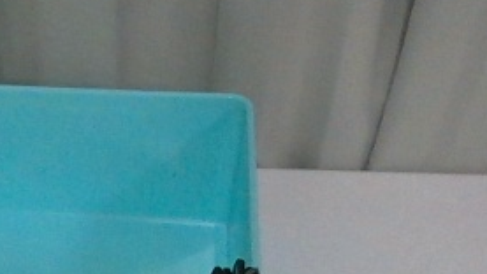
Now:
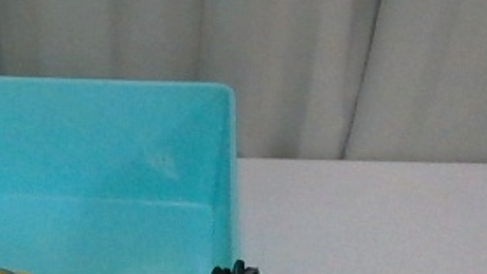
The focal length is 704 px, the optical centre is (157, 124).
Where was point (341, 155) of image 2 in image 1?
[366, 166]
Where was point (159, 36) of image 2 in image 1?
[170, 39]
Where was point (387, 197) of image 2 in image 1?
[416, 214]
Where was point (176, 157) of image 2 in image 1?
[189, 172]
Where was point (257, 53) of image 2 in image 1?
[278, 58]
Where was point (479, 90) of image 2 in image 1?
out of view
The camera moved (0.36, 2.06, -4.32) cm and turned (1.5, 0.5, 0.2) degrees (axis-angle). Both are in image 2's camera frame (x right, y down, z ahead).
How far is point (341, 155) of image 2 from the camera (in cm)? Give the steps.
In image 1: (366, 166)
Lens distortion: small
Without the rotation = (366, 166) rotated by (-1.5, -0.5, -0.2) degrees = (360, 184)
Shift in y = 184 - 155 = 29 px
Pixels from centre = 184 - 124 = 60 px
Depth = (focal length * move down - pixels from centre * move ahead) / shift = (704 * 2.06 - 60 * (-4.32)) / 29 = (1450.24 - (-259.2)) / 29 = 1709.44 / 29 = 58.9 cm
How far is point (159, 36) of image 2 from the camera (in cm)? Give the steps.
In image 1: (170, 39)
Lens distortion: small
Without the rotation = (170, 39) rotated by (-1.5, -0.5, -0.2) degrees = (164, 58)
Shift in y = 58 - 36 = 22 px
Pixels from centre = 58 - 124 = -66 px
Depth = (focal length * move down - pixels from centre * move ahead) / shift = (704 * 2.06 - (-66) * (-4.32)) / 22 = (1450.24 - 285.12) / 22 = 1165.12 / 22 = 53.0 cm
